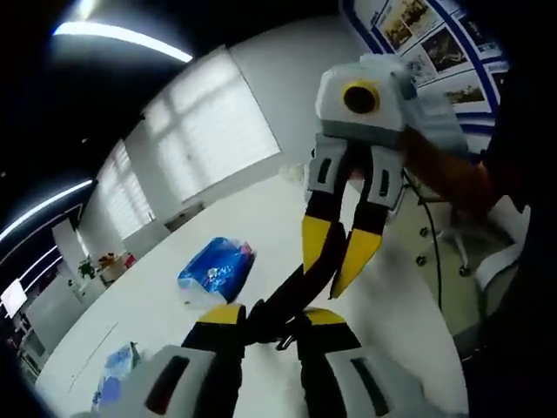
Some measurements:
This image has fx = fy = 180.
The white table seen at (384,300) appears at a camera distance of 13 cm.
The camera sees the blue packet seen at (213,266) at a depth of 28 cm.
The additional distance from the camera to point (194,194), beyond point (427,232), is 141 cm.
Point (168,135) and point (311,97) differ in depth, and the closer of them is point (311,97).
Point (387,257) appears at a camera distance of 17 cm.
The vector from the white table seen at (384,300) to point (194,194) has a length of 269 cm.
